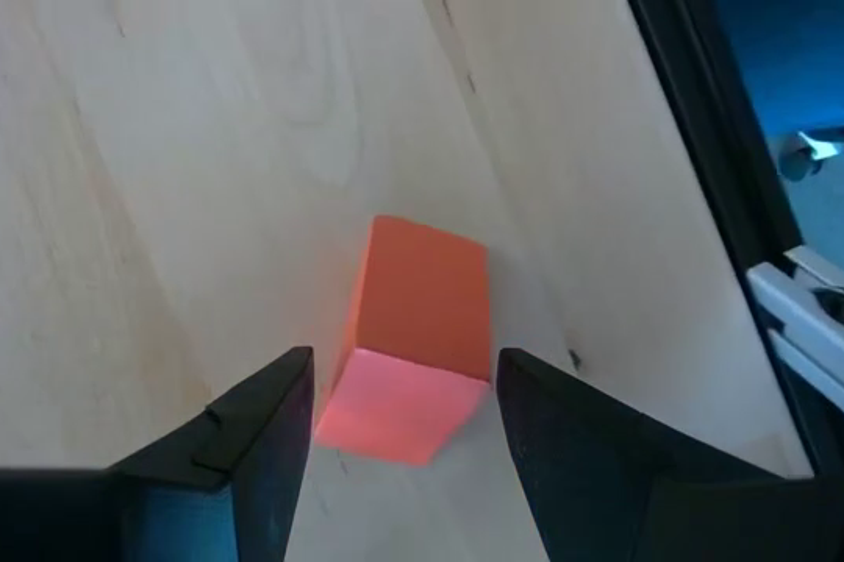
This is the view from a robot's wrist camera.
wrist-cam end effector alignment to the block seen at x=407, y=389 ... Left 0.2 cm, down 0.1 cm.
